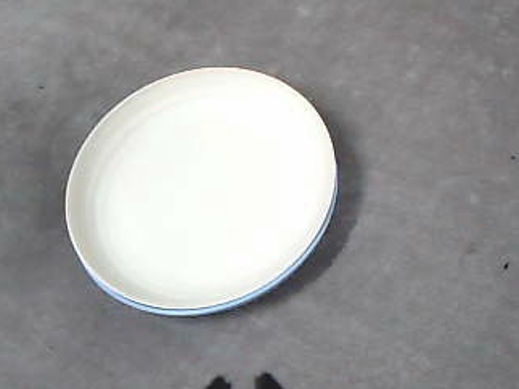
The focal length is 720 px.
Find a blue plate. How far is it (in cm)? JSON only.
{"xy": [307, 245], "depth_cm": 48.0}
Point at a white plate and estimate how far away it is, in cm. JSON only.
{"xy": [198, 184], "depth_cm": 54.9}
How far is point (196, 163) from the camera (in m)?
0.559
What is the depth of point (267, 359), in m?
0.474
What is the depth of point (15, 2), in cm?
73.9
